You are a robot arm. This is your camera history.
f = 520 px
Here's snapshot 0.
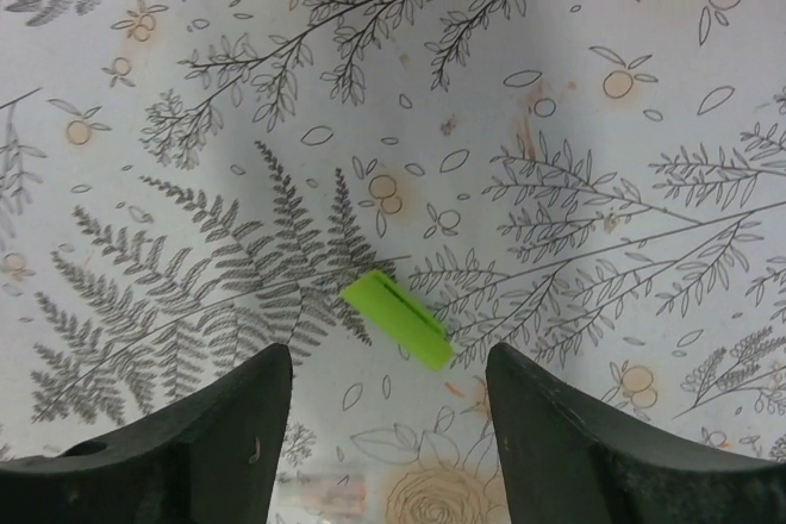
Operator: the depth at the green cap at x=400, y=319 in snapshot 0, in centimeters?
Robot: Roughly 17.0 centimeters.
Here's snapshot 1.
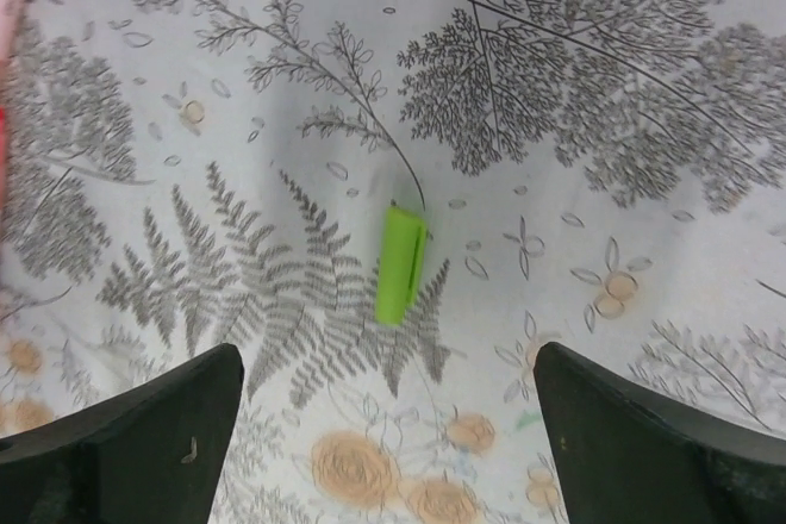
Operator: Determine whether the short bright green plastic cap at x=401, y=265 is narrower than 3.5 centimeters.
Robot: Yes.
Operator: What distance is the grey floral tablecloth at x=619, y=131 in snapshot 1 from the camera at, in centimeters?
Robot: About 15.6 centimeters from the camera.
